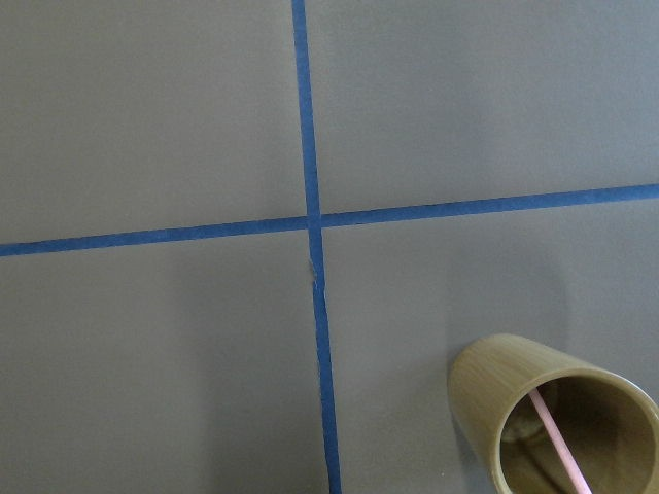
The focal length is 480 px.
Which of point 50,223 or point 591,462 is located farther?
point 50,223

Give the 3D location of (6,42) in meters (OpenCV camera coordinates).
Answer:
(-0.269, -0.168, 0.392)

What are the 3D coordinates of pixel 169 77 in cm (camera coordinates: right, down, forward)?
(-12.8, -13.4, 37.9)

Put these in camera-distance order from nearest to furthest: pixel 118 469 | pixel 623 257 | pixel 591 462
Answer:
1. pixel 591 462
2. pixel 623 257
3. pixel 118 469

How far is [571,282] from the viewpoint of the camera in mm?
347

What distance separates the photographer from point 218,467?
362 mm

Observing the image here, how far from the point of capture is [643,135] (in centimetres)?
34.7

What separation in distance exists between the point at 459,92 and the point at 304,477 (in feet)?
1.025

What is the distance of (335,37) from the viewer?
1.213ft

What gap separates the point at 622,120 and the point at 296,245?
258 mm

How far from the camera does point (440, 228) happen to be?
1.169ft

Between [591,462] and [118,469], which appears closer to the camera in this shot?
[591,462]

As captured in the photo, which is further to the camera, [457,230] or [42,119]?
[42,119]

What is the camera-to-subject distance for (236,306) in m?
0.367

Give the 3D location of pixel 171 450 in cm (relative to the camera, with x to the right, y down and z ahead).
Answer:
(-12.2, 15.7, 36.5)

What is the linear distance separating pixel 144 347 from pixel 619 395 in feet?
1.047

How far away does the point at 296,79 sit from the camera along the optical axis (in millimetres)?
371

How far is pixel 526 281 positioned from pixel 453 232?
0.064m

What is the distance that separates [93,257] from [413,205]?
0.255 m

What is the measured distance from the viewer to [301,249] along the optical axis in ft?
1.196

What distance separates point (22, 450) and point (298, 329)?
24.1 cm

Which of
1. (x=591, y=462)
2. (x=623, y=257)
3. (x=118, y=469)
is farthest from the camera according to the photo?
(x=118, y=469)

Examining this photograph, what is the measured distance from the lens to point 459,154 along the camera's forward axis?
358 millimetres
